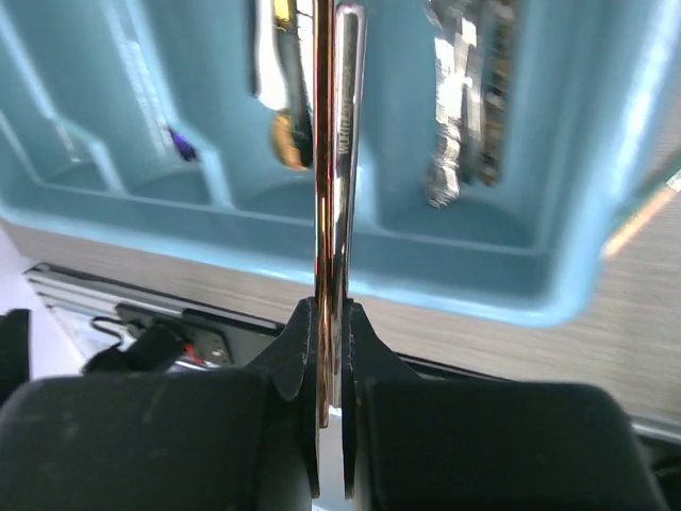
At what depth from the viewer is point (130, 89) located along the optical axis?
35.8cm

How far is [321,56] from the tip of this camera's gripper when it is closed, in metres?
0.087

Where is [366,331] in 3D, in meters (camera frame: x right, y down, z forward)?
(0.006, 0.020, 0.108)

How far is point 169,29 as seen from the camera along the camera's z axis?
0.257 m

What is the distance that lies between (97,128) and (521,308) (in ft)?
1.146

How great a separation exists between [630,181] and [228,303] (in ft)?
1.425

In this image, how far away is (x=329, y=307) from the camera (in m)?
0.137

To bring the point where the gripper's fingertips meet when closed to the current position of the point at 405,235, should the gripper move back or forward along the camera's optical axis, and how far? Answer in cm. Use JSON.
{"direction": "forward", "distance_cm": 12.3}

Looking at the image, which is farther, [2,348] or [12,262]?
[12,262]

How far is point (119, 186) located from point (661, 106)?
38.3cm

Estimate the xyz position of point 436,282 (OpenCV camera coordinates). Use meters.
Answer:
(0.056, 0.016, 0.245)

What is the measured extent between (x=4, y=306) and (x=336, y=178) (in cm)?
79.6

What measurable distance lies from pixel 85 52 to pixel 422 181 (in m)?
0.285

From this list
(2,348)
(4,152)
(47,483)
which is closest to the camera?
(47,483)

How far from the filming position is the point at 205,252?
12.12 inches

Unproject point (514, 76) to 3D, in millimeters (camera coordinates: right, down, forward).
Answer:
(102, -106, 245)

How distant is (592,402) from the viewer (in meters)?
0.033

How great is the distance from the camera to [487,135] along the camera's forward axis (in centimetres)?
26.8

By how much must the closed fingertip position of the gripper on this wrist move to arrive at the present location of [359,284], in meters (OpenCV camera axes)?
(0.013, 0.001, 0.112)

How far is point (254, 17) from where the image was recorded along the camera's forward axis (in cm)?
26.1

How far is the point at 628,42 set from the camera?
0.148 meters

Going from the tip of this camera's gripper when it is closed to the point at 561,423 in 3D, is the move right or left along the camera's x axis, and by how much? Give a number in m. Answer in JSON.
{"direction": "right", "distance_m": 0.020}

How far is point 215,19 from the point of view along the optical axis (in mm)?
282

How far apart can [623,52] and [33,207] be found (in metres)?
0.457

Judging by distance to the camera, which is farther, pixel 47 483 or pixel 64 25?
pixel 64 25

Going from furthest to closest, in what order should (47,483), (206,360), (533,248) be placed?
1. (206,360)
2. (533,248)
3. (47,483)

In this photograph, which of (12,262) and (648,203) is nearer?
(648,203)
